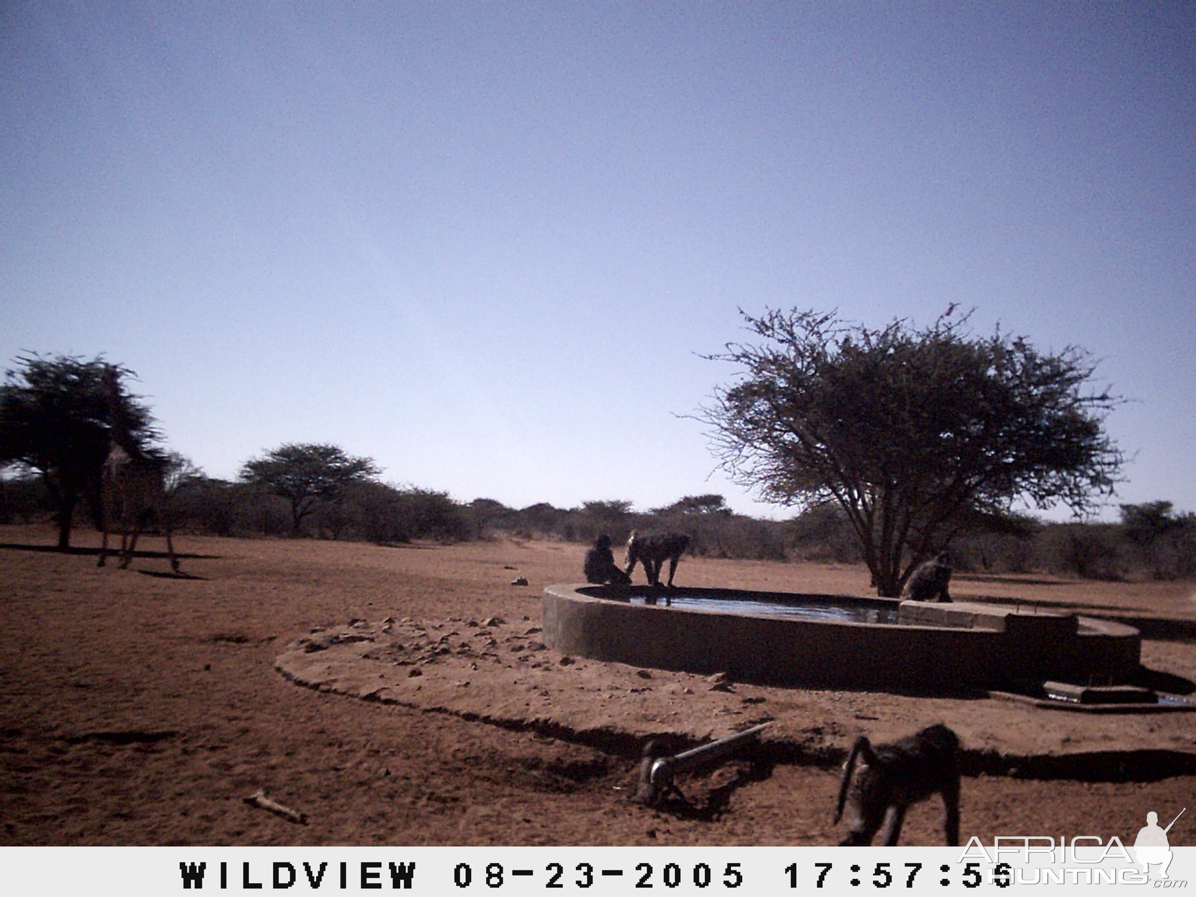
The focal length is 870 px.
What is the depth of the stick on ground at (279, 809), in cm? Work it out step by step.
Edges: (244, 796), (307, 822)
Real size ≈ 35.1 cm
Size in the image = √((307 − 244)² + (822 − 796)²) = 68 px
Distance from the camera = focal length × real size / size in the image = 870 × 35.1 / 68 = 449.1 cm
